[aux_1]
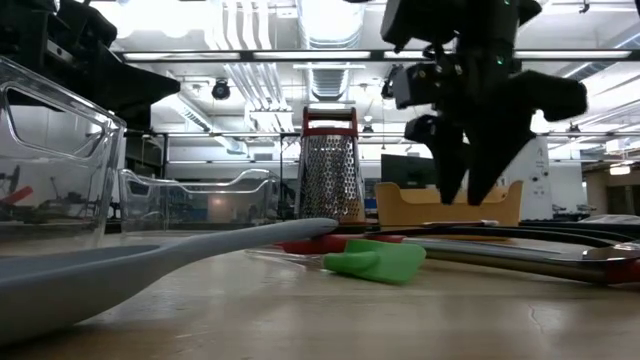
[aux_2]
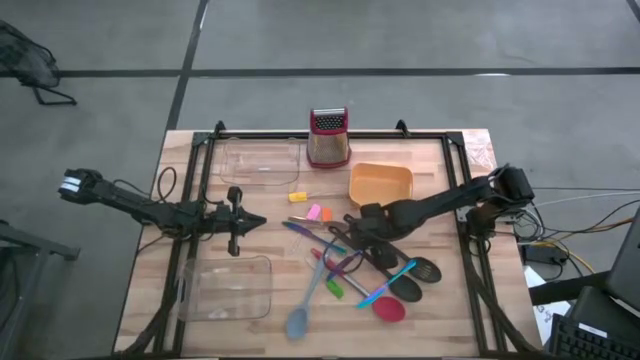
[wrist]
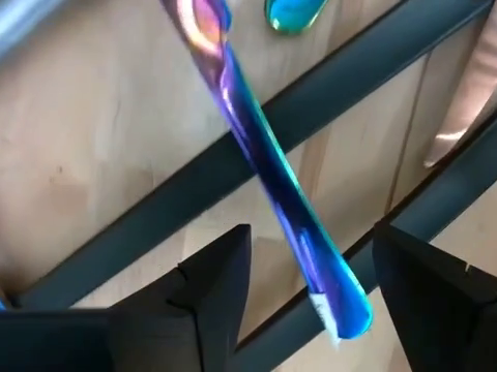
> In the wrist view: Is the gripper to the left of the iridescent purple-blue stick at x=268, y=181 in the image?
No.
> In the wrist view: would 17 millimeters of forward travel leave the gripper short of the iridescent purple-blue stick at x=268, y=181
Yes.
